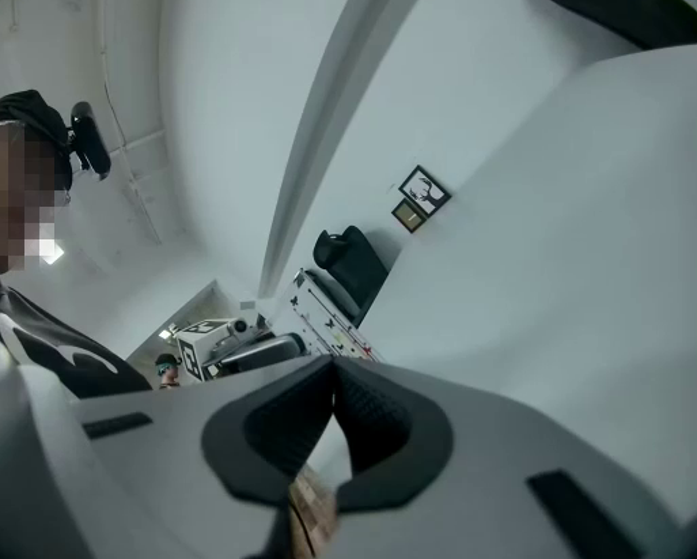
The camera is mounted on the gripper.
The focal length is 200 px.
Which one is more in the foreground, point (370, 177) or point (349, 261)? Answer in JSON.
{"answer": "point (370, 177)"}
Estimate the camera's range to point (233, 173). I need it in cm. Answer in JSON.
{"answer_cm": 112.0}
Quick one: depth of point (283, 143) in cm? Answer in JSON.
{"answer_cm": 80.7}
Please estimate how far point (211, 252) lies from point (283, 143). I need it in cm. Answer in JSON.
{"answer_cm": 217.7}
Range to point (211, 252) in cm? Answer in JSON.
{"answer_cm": 236.6}
If you stretched a string from point (370, 177) straight to point (497, 312), how long would it be in cm? Answer in JSON.
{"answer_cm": 83.6}
distance camera point (497, 312)
I need it in cm. Answer in JSON.
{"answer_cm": 24.2}
